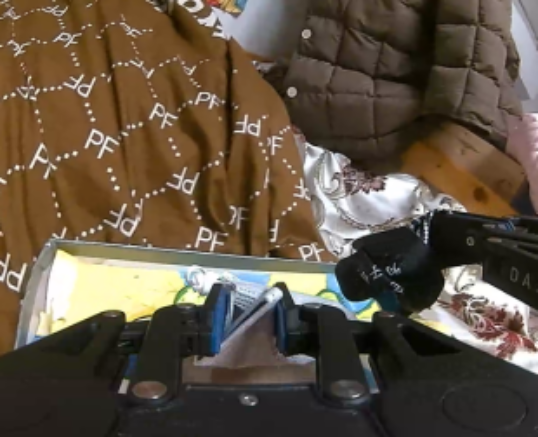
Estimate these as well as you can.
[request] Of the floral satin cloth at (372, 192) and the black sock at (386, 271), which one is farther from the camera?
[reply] floral satin cloth
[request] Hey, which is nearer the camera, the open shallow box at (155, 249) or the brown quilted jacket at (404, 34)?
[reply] open shallow box
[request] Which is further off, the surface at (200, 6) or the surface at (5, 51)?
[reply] surface at (200, 6)
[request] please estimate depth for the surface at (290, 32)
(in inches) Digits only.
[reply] 35.1
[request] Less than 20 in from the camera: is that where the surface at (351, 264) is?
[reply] yes
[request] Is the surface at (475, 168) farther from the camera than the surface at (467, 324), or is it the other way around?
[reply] surface at (475, 168)
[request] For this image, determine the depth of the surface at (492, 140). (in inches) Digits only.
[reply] 20.1
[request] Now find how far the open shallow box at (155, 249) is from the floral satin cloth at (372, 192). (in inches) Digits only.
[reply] 15.2
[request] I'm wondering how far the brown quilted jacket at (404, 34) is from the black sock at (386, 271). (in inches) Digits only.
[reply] 22.0
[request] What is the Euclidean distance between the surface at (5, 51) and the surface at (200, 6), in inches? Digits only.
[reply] 12.3
